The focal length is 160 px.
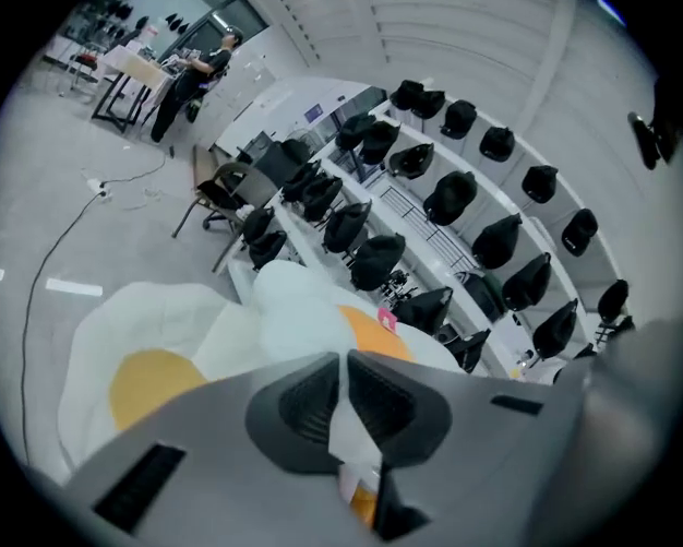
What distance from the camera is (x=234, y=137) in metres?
2.12

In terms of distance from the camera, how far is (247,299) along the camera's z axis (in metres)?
0.86

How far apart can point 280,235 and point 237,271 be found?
17.38 inches

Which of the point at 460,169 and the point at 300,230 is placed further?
the point at 300,230

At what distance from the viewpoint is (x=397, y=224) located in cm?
61.3

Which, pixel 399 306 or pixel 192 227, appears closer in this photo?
pixel 399 306

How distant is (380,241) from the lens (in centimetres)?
55.6

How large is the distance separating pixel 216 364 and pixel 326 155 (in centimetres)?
107.7

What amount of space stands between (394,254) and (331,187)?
41.9 cm

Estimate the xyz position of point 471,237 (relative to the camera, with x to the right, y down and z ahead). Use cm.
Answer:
(84.1, -22.9, 88.7)

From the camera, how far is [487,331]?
0.44 meters

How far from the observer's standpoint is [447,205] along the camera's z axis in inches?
20.45

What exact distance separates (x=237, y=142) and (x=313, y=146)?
197.2 centimetres

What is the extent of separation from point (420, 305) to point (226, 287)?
1165 mm

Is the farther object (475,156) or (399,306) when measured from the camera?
(475,156)

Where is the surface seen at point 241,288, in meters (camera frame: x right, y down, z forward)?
(-0.593, 0.093, 0.888)

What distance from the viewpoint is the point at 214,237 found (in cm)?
119.2

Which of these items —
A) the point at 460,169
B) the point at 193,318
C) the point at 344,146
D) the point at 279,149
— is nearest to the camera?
the point at 193,318

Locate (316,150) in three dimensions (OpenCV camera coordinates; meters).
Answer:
(-0.647, -3.268, 3.711)

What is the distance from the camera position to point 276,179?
4.953 feet

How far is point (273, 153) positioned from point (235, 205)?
856 mm

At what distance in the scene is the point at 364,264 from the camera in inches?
22.25

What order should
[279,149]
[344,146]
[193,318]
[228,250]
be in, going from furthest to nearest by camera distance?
[279,149] > [228,250] > [344,146] > [193,318]
